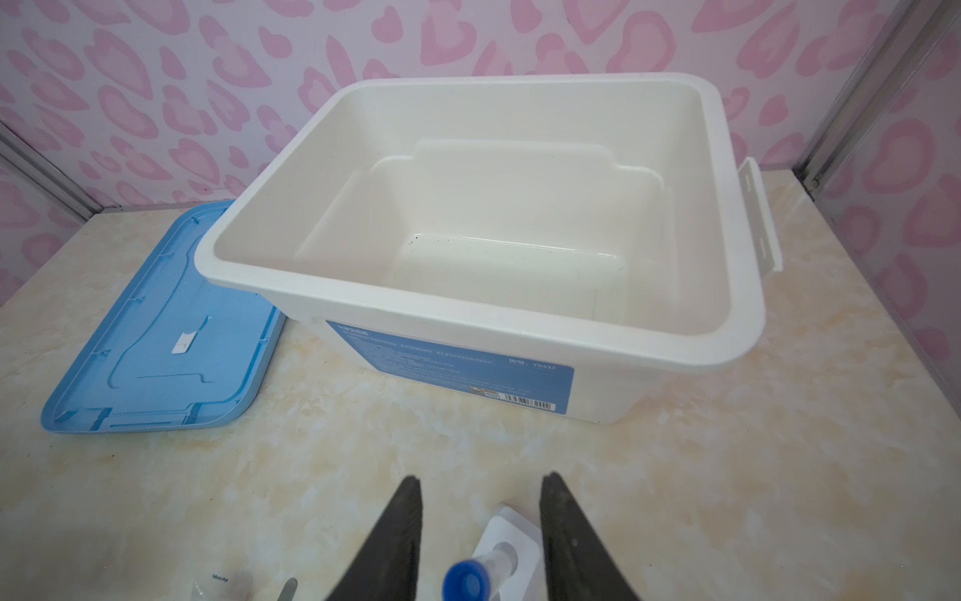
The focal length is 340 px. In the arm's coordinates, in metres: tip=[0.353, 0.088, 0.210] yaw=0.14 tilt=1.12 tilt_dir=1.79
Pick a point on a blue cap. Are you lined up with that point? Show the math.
Blue cap: pixel (465, 581)
Spot straight below the gripper: (512, 536)
Offset right in the picture: about -0.010 m
Offset up in the picture: about -0.019 m
Picture right, in the arm's axes = (cos(yaw), sin(yaw)) = (cos(0.14), sin(0.14)) = (0.990, 0.140)
Picture up, in the arm's axes = (-sin(yaw), cos(yaw)) = (-0.140, 0.990)
Move = offset right * picture right + offset up * picture up = -0.010 * (0.990, 0.140) + (-0.019) * (-0.140, 0.990) = (-0.007, -0.020) m
Goal = tip + move = (0.353, 0.088) + (-0.007, -0.020) = (0.346, 0.068) m
Length of the move = sqrt((-0.007)^2 + (-0.020)^2) = 0.021 m
Lined up (within 0.02 m)? 0.021 >= 0.02, so no
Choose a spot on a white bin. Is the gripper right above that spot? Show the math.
White bin: pixel (505, 234)
Spot straight below the gripper: (512, 536)
Offset right in the picture: about 0.009 m, after correcting for the viewing angle (in raw pixels, the point is left of the landing spot)
Offset up in the picture: about 0.290 m
Picture right, in the arm's axes = (cos(yaw), sin(yaw)) = (cos(0.14), sin(0.14)) = (0.990, 0.140)
Picture up, in the arm's axes = (-sin(yaw), cos(yaw)) = (-0.140, 0.990)
Move = offset right * picture right + offset up * picture up = 0.009 * (0.990, 0.140) + 0.290 * (-0.140, 0.990) = (-0.032, 0.288) m
Goal = tip + move = (0.353, 0.088) + (-0.032, 0.288) = (0.321, 0.376) m
Length of the move = sqrt((-0.032)^2 + 0.288^2) = 0.290 m
Lined up (within 0.02 m)? 0.290 >= 0.02, so no
